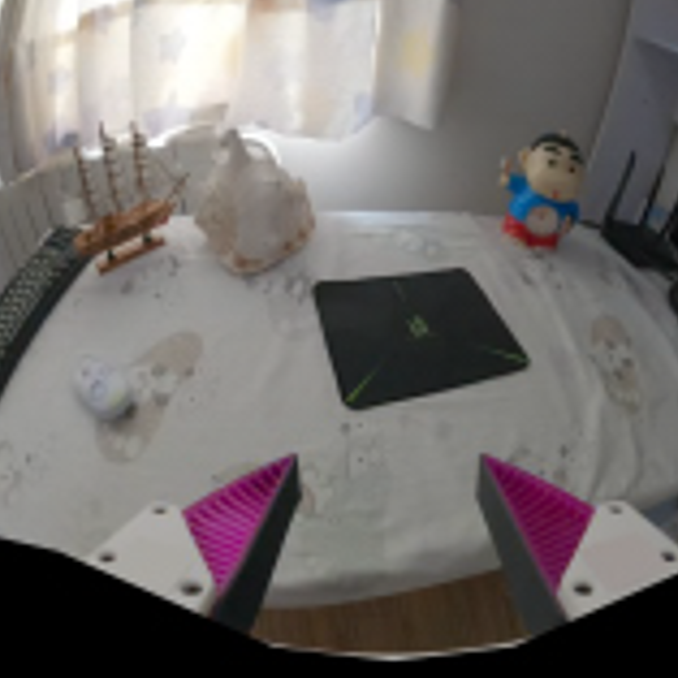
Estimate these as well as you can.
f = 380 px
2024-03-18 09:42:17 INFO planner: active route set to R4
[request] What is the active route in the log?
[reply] The active route is R4.
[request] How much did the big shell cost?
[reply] Can't tell from a photo
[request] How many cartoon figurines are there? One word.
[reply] One
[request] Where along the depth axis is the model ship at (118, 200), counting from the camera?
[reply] about 48cm
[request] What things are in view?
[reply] Keyboard, model ship, large shell, black mat, cartoon figurine, router, white object, curtain
